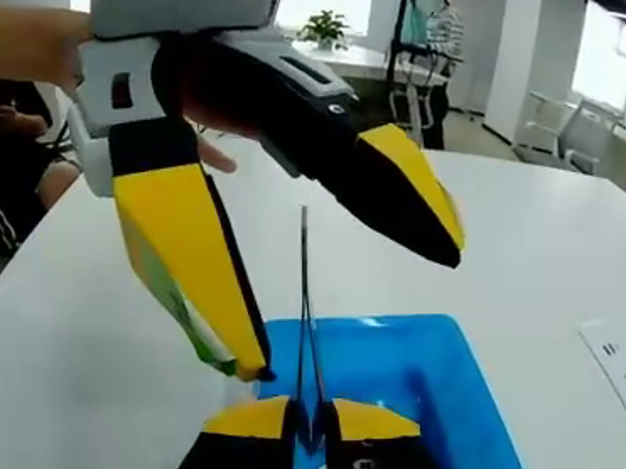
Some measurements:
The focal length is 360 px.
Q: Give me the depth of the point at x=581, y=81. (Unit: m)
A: It's about 3.362 m away.
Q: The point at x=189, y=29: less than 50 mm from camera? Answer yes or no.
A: no
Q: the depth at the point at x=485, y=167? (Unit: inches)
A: Approximately 23.7 in.
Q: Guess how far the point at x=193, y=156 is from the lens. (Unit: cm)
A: The point at x=193, y=156 sits about 8.7 cm away.
